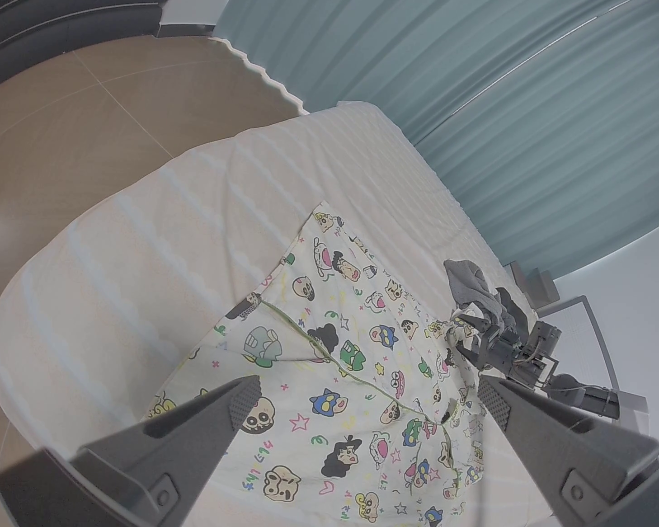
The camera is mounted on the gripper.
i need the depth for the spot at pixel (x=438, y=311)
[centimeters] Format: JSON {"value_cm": 54.4}
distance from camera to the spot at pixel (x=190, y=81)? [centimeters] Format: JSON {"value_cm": 96.1}
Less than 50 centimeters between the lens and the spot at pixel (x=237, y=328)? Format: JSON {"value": true}
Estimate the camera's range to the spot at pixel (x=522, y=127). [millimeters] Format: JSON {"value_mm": 956}
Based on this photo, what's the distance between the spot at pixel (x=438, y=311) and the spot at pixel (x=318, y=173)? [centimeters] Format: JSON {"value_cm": 44.2}
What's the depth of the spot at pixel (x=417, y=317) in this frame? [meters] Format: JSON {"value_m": 0.460}
